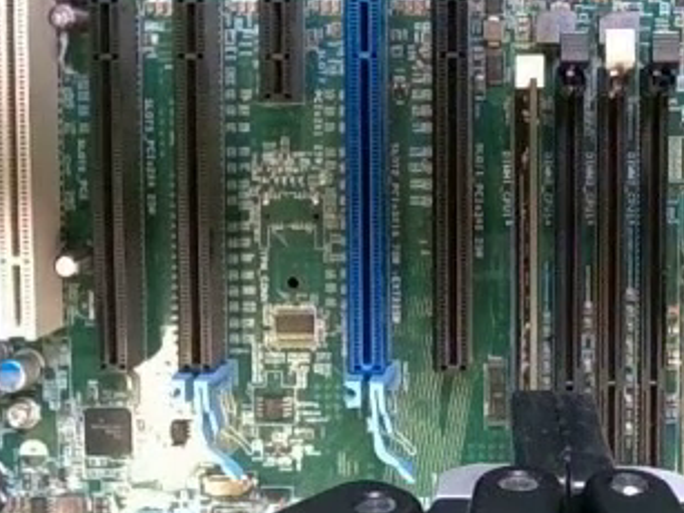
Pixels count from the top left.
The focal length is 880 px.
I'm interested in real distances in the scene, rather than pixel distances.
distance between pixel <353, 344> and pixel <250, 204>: 4.2 centimetres
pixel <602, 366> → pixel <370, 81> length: 8.9 centimetres
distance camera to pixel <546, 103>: 20.3 centimetres
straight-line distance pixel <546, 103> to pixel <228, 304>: 9.2 centimetres
